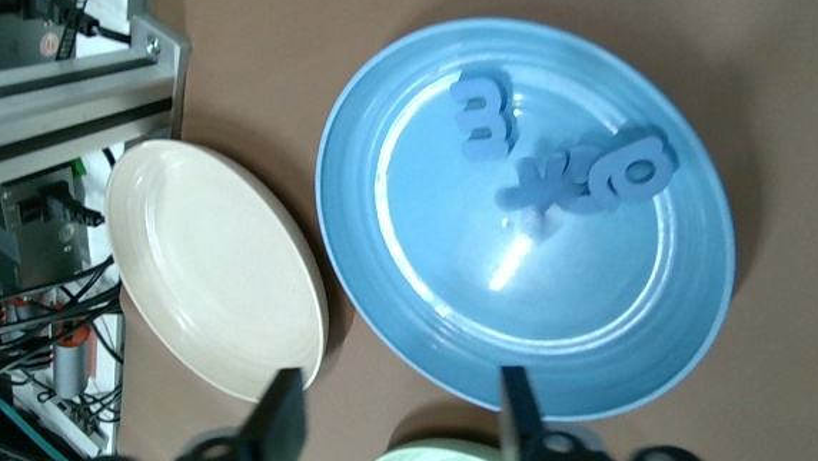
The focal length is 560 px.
How far is the blue plate at (592,301) laterally from where the fingertips are? Right: 8.6 cm
Is the empty cream plate at (213,264) at a distance of less than 59 cm from the tips of the gripper fingers? (Y/N) Y
How much more must the gripper move forward for its fingers to be level with the blue plate at (592,301)? Approximately 10.2 cm
